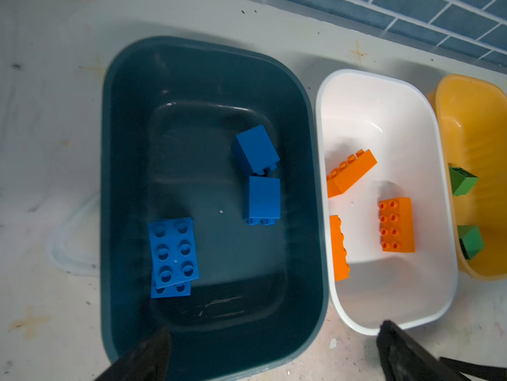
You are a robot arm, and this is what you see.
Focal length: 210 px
**Question:** Counting everything to the gripper's left as seen by the camera, is the blue bricks one of the things counted? Answer in JSON.
**Answer:** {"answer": "yes"}

**Question:** Using clock directions with 12 straight ahead, is the blue bricks nearer 9 o'clock or 3 o'clock for someone in front of the camera facing it? Answer in JSON.
**Answer:** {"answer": "3 o'clock"}

**Question:** Imagine arms parked at each side of the frame. Which arm, left or right, would need to stretch more to reach the white tub near [387, 82]? Answer in JSON.
**Answer:** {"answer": "left"}

